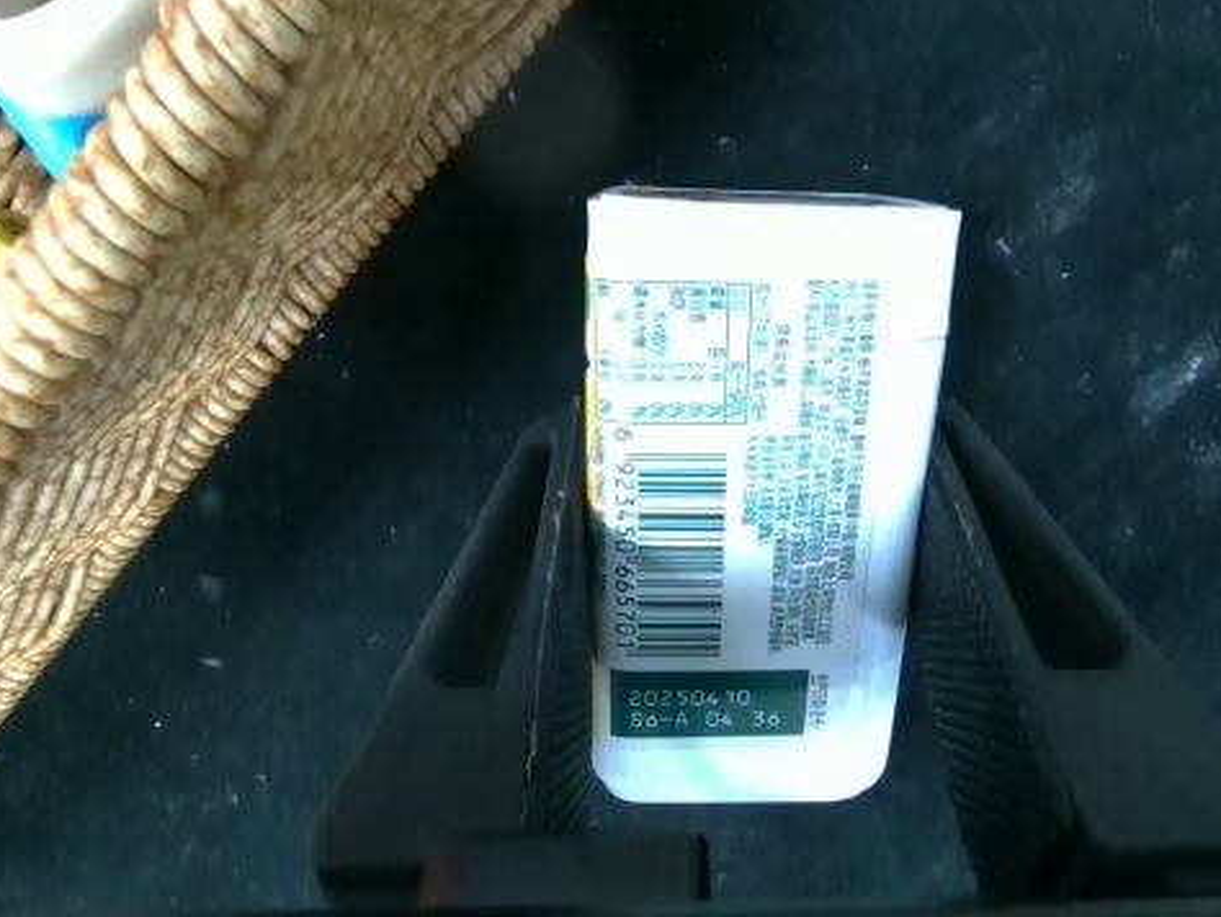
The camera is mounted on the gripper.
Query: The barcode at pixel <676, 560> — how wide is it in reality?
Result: 1.1 cm
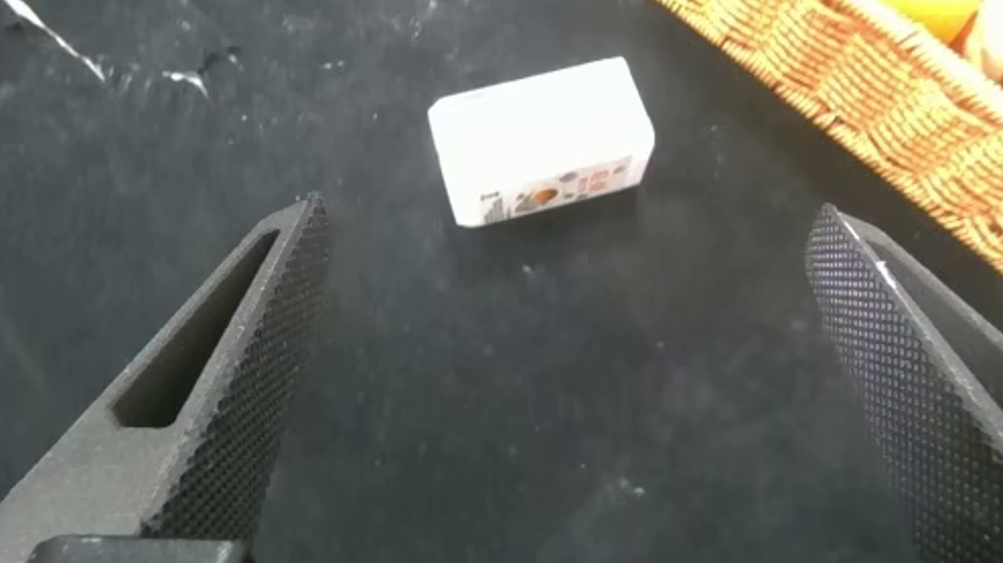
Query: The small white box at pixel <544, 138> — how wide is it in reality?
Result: 5.3 cm
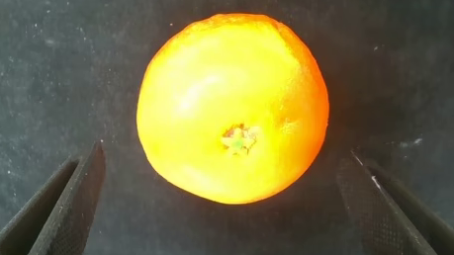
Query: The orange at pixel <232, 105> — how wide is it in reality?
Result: 6.8 cm
